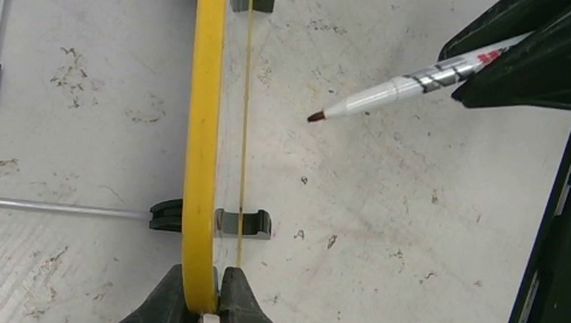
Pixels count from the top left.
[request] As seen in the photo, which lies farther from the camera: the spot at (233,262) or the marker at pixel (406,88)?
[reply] It's the spot at (233,262).
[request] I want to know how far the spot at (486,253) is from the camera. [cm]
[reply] 40.6cm.
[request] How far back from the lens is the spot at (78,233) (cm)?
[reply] Estimated at 27.9cm.
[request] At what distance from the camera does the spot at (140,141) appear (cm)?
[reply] Maybe 31.1cm.
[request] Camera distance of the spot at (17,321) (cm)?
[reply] Looks like 25.2cm.
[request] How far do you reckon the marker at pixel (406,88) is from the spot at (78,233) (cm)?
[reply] The distance is about 18.8cm.
